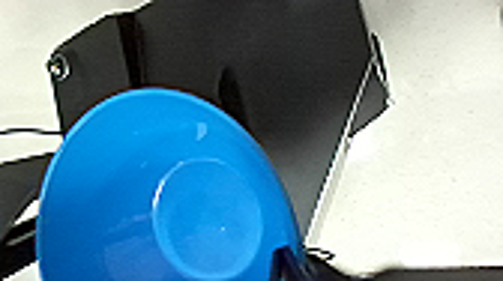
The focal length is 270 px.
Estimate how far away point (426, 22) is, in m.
0.586
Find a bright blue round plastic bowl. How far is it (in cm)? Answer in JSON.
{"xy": [166, 210], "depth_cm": 18.9}
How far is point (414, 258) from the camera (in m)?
0.675
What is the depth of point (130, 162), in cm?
18.3
